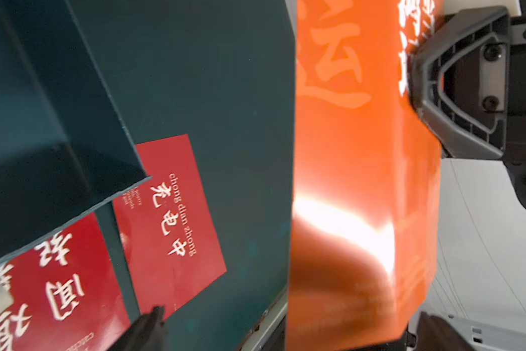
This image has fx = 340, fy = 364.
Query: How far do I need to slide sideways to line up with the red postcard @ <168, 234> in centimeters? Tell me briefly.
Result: Roughly 10.9 centimeters left.
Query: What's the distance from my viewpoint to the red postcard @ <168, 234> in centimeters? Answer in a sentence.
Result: That's 29.6 centimeters.
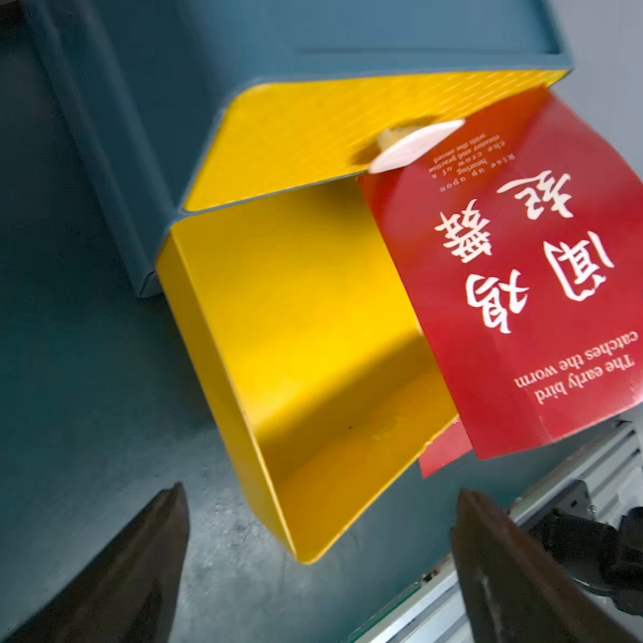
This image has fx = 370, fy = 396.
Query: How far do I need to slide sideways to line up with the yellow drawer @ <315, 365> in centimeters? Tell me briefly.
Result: Roughly 0.5 centimeters left.
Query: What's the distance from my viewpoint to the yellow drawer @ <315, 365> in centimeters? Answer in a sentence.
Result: That's 24.6 centimeters.
